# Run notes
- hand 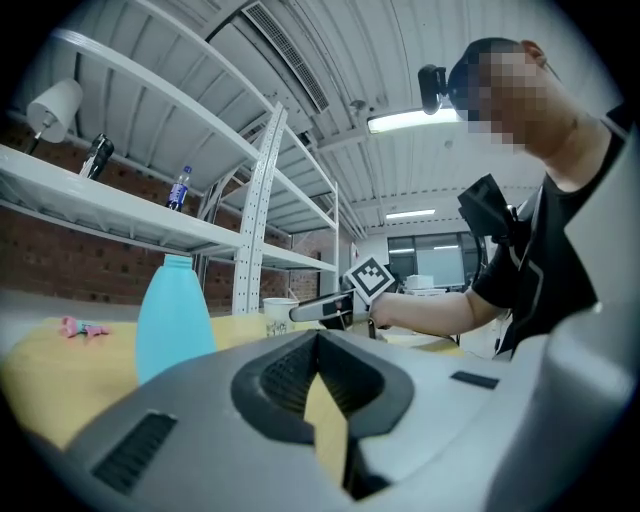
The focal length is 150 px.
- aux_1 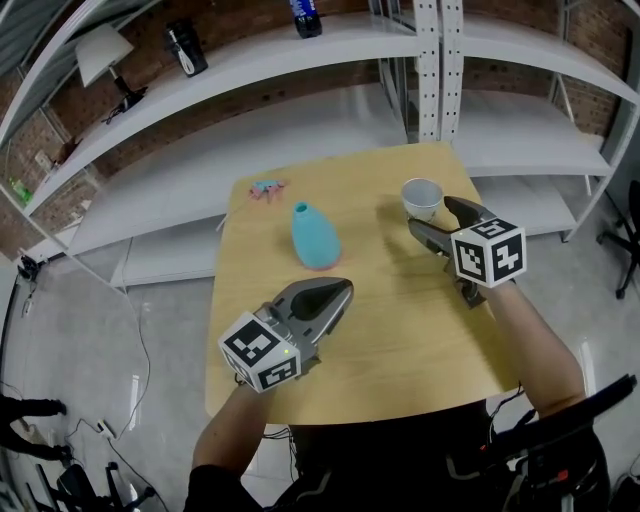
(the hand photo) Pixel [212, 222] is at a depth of 3.0 feet.
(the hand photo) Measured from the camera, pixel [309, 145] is 5.4 feet away.
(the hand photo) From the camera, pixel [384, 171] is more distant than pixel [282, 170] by 4.0 feet.
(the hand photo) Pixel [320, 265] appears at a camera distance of 3.7 feet.
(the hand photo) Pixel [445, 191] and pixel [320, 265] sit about 11.8 feet from each other.
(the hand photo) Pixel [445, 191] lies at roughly 8.8 feet from the camera.
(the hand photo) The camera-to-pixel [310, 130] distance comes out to 5.2 feet.
